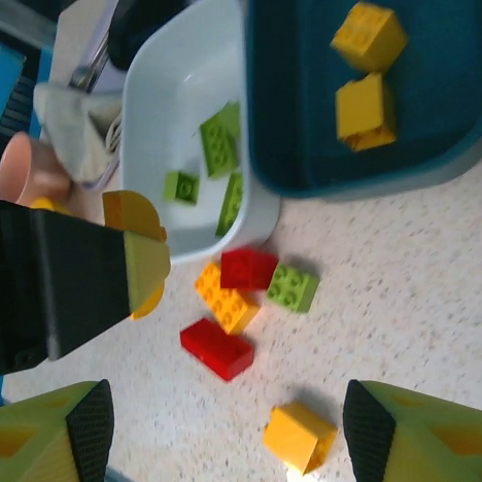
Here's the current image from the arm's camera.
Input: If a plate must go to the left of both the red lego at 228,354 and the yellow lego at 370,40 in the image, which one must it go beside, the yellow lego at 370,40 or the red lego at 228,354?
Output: the red lego
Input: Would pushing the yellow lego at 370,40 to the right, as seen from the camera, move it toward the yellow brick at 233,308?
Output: no
